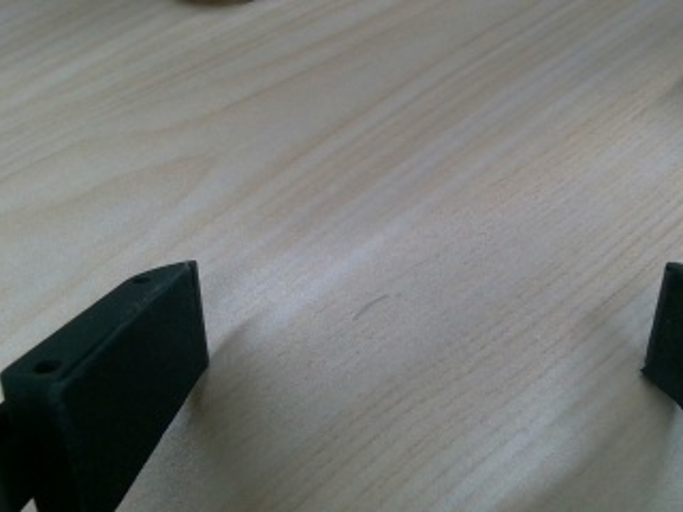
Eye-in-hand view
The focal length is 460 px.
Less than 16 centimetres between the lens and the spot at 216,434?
yes
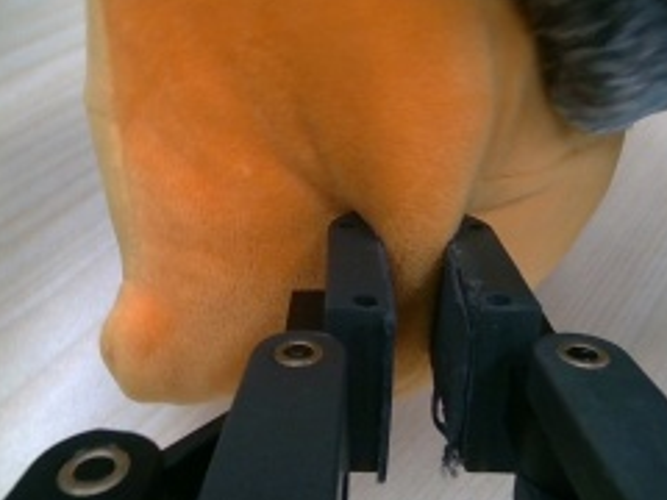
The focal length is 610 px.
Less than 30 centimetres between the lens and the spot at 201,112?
yes
